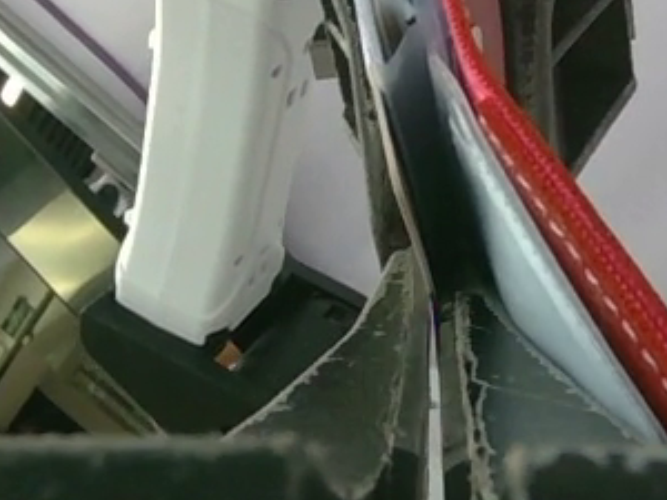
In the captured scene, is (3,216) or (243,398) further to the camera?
(3,216)

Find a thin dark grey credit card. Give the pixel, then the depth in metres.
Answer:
(403, 123), 0.116 metres

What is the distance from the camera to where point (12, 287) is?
5580 mm

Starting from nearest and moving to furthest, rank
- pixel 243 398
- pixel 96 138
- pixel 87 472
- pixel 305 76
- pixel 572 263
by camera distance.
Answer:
pixel 87 472 → pixel 572 263 → pixel 305 76 → pixel 243 398 → pixel 96 138

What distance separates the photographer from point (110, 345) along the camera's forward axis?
43.2 centimetres

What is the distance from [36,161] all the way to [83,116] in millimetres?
140

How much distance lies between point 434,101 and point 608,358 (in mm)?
36

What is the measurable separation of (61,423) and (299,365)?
555.0 centimetres

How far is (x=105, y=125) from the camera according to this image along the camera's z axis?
80.5 centimetres

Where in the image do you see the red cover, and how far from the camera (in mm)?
(554, 223), 98 mm

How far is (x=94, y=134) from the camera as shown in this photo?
811mm

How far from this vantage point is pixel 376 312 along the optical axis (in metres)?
0.12

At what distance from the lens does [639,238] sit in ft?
2.25

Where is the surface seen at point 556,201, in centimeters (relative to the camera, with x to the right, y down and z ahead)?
(2.3, -0.5, 9.8)

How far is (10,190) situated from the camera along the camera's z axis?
2.585 ft

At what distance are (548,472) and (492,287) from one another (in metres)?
0.09

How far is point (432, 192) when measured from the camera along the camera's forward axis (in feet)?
0.39

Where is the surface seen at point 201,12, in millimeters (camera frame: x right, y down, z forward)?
(-46, -84, 339)

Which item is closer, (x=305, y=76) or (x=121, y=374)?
(x=305, y=76)
